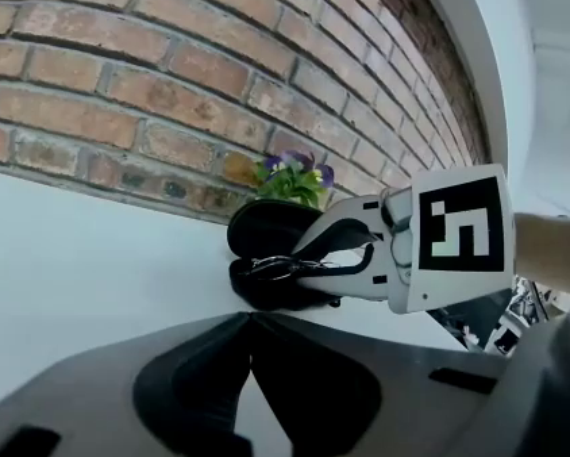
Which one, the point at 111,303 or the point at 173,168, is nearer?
the point at 111,303

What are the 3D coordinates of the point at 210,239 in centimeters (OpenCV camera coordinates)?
(-10.2, 1.7, 26.7)

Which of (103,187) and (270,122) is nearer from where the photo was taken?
(103,187)

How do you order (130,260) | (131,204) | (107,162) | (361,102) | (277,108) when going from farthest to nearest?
(361,102) → (277,108) → (131,204) → (107,162) → (130,260)

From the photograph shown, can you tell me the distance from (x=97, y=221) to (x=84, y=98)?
0.161 m

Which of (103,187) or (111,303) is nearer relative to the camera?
(111,303)

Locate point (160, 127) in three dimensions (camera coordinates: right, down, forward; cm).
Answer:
(-16.0, -13.2, 21.5)

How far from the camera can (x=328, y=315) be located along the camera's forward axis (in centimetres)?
23.6

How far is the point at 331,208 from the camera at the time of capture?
0.699 ft

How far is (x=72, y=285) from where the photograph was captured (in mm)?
100

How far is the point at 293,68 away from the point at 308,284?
0.305 metres

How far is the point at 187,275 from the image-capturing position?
0.606 feet

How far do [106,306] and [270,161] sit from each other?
0.256 metres

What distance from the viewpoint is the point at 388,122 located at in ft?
1.342

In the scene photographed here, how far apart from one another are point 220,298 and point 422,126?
0.627 metres

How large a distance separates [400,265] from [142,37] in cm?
36.6

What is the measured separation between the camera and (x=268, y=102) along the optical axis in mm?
270

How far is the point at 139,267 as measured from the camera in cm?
15.9

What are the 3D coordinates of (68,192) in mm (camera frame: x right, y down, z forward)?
(-286, -44, 177)

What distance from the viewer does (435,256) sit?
0.122m

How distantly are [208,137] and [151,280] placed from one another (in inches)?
7.99

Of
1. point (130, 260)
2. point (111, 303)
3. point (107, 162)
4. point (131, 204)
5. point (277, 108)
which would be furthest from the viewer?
point (277, 108)

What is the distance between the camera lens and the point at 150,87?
0.185 meters
